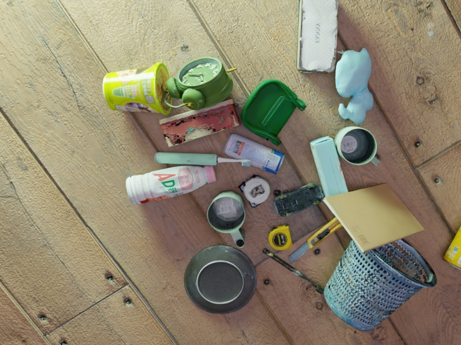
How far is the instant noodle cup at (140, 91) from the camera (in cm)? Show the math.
Opposite edges: (102, 89), (167, 89)
True size ≈ 14.1 cm
Size in the image = 167 - 102 = 65 px
Focal length ≈ 500 px
Distance from the camera = focal length * true size / size in the image = 500 * 14.1 / 65 = 108.5 cm
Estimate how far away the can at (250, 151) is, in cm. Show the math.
Opposite edges: (226, 142), (281, 165)
True size ≈ 13.7 cm
Size in the image = sqrt((281 - 226)^2 + (165 - 142)^2) = 60 px
Distance from the camera = focal length * true size / size in the image = 500 * 13.7 / 60 = 114.2 cm
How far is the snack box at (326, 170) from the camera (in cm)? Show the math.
Opposite edges: (320, 137), (336, 195)
True size ≈ 13.9 cm
Size in the image = sqrt((336 - 320)^2 + (195 - 137)^2) = 60 px
Distance from the camera = focal length * true size / size in the image = 500 * 13.9 / 60 = 115.8 cm
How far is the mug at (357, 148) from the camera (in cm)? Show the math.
Opposite edges: (335, 144), (377, 144)
True size ≈ 9.5 cm
Size in the image = 377 - 335 = 42 px
Distance from the camera = focal length * true size / size in the image = 500 * 9.5 / 42 = 113.1 cm
